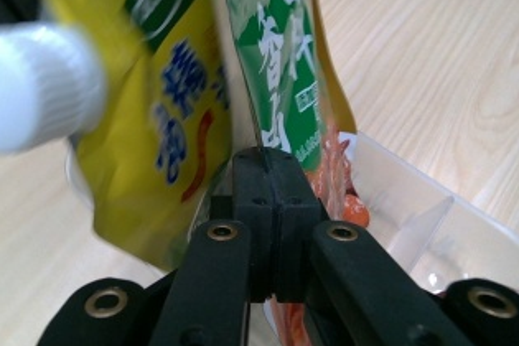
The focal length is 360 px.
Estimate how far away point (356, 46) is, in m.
0.327
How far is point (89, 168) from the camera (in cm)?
8.7
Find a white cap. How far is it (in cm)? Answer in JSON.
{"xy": [17, 81], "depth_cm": 5.4}
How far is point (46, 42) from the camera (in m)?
0.060
